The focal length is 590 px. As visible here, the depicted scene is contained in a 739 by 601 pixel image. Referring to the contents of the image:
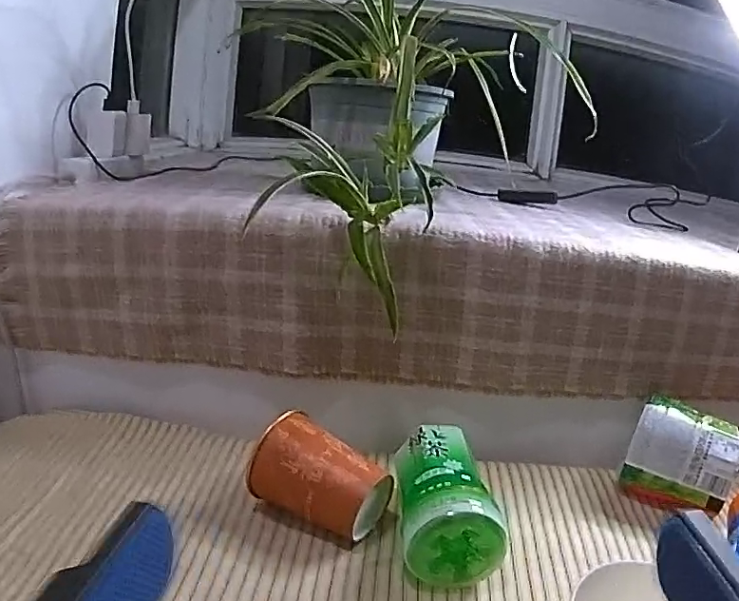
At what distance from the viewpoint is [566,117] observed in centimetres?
115.8

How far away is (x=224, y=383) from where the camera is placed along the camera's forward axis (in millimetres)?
499

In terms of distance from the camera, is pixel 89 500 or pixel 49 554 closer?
pixel 49 554

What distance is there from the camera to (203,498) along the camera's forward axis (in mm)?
410

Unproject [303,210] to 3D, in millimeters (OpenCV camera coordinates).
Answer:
(-54, -73, 473)

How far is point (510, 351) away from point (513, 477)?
0.352 feet

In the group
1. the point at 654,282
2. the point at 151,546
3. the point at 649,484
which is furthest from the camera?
the point at 654,282

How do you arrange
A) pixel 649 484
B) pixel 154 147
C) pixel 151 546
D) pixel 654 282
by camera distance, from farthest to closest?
pixel 154 147
pixel 654 282
pixel 649 484
pixel 151 546

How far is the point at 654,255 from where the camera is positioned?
45.7 cm

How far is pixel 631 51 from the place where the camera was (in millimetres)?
1104

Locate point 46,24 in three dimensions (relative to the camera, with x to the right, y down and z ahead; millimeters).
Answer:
(-353, -304, 516)

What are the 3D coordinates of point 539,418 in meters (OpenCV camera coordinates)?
(0.150, 0.104, 0.496)

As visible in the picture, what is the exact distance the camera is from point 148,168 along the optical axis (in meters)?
0.708

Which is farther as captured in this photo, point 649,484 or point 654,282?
point 654,282

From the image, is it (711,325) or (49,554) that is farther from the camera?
(711,325)

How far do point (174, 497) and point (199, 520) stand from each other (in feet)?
0.111

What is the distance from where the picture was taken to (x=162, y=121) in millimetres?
1083

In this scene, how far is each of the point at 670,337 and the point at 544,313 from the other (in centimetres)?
12.3

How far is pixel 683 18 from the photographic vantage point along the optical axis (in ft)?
3.460

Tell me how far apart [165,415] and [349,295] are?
0.679 feet

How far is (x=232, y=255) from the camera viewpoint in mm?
458

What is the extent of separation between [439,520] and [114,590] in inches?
10.59

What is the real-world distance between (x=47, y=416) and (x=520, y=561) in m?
0.437
